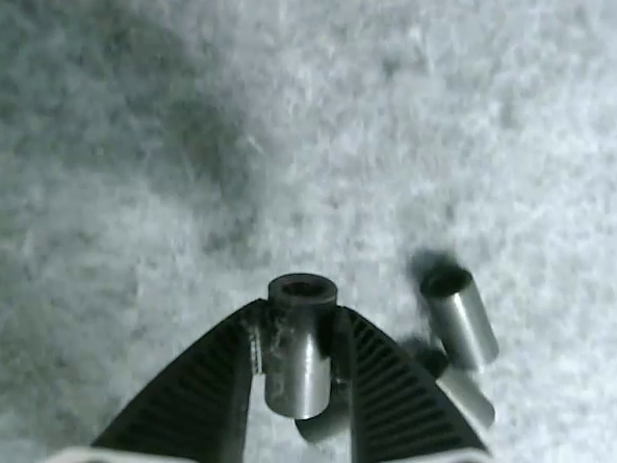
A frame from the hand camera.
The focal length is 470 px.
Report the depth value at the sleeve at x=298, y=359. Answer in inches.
4.5 inches

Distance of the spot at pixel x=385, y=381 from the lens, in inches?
3.8 inches

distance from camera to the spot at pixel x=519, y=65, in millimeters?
127 millimeters

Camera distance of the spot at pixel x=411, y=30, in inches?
4.9 inches

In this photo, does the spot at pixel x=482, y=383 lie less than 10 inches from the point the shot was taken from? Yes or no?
Yes

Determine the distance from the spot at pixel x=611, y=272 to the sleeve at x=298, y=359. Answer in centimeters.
11.3 centimeters

